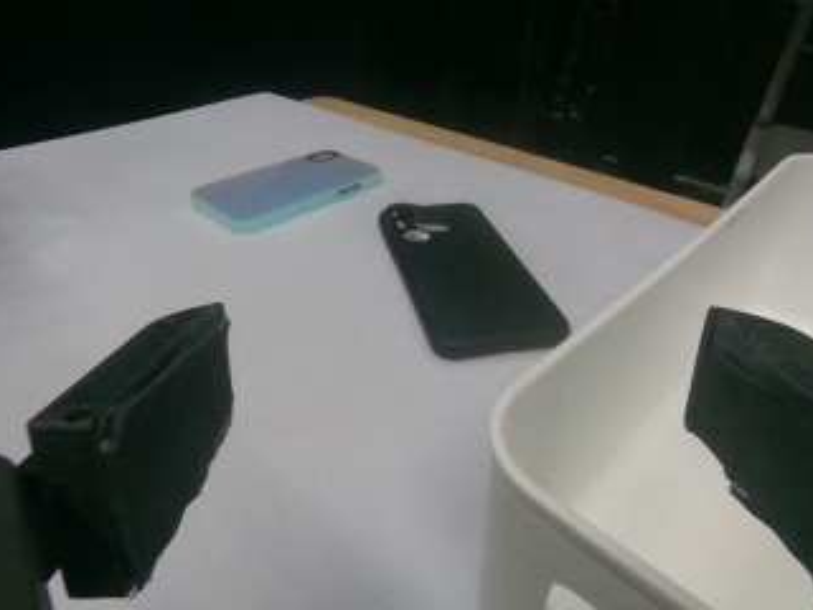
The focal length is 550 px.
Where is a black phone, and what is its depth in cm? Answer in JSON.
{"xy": [471, 283], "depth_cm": 32.6}
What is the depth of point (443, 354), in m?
0.284
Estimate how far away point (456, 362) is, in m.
0.283
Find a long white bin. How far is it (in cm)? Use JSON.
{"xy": [631, 440], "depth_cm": 23.5}
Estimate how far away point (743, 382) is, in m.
0.080
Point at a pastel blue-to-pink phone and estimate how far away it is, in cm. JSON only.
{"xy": [285, 191], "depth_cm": 42.6}
